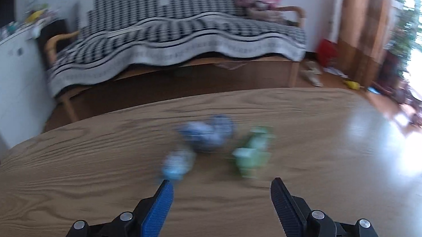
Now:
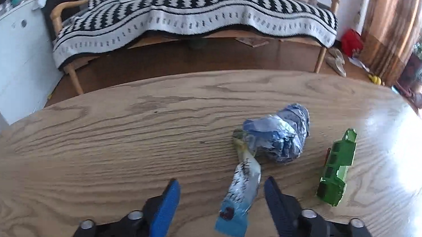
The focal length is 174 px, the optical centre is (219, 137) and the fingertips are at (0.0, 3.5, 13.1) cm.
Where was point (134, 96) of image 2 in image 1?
[121, 120]
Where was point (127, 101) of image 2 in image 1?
[117, 123]
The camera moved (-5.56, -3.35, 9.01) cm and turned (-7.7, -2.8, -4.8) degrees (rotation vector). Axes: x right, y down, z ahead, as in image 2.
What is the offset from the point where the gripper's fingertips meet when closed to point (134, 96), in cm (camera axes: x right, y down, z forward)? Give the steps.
Same point in image 1: (121, 120)
Lens distortion: too large to triangulate
Depth: about 19.7 cm
Right of the camera: about -10.9 cm
Down from the camera: about -5.1 cm
Offset = (right, down, depth) - fingertips = (-10.9, -5.1, 19.7) - (0.0, 3.5, 13.1) = (-10.9, -8.6, 6.6) cm
Between the fingers? no
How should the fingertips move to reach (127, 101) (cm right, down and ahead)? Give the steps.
Same point in image 1: (117, 123)
Lens distortion: too large to triangulate
Depth: about 19.1 cm
Right of the camera: about -11.4 cm
Down from the camera: about -4.4 cm
Offset = (right, down, depth) - fingertips = (-11.4, -4.4, 19.1) - (0.0, 3.5, 13.1) = (-11.4, -7.9, 6.0) cm
Between the fingers? no
